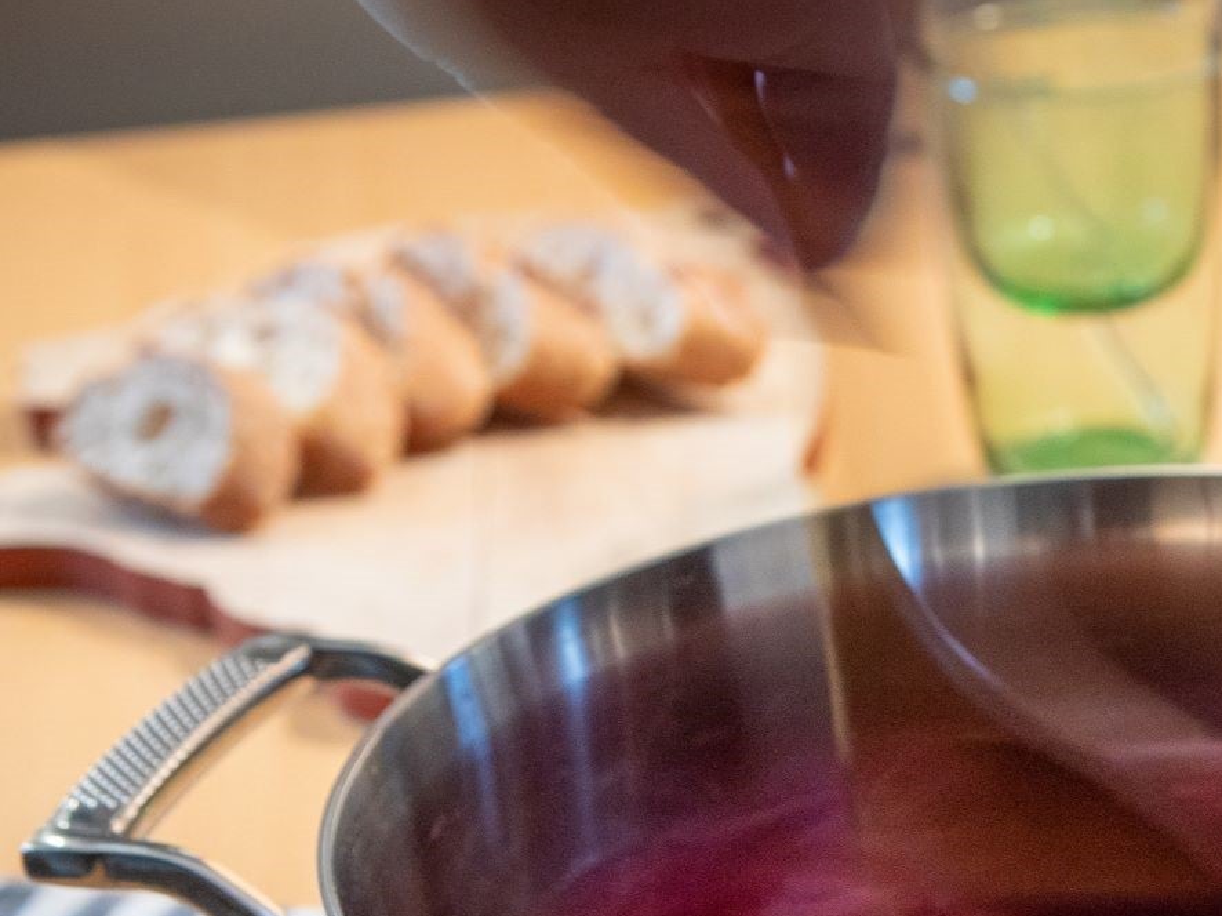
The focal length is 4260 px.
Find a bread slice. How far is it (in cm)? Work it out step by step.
Pixel: (308, 380)
Edge pixels: (218, 301), (397, 458)
Span in pixels = sqrt((397 - 218)^2 + (458 - 301)^2) = 238 px
Physical span ≈ 6.1 cm
Depth = focal length * physical span / span in pixels = 4260 * 6.1 / 238 = 109.2 cm
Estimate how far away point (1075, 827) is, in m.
0.754
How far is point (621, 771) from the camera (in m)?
0.744
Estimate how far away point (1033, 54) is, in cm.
108.5
